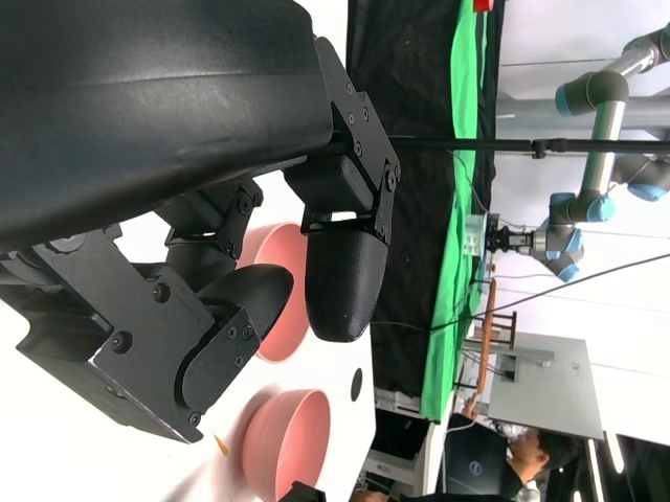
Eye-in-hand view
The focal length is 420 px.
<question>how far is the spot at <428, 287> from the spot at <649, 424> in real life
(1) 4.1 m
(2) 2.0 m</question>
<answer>2</answer>
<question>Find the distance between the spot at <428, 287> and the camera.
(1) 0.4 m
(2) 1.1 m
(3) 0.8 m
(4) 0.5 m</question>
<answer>2</answer>
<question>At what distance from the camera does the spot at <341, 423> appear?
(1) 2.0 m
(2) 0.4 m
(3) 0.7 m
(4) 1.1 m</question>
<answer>3</answer>
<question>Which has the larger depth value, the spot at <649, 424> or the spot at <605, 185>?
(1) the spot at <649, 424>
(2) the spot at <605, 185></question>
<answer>1</answer>
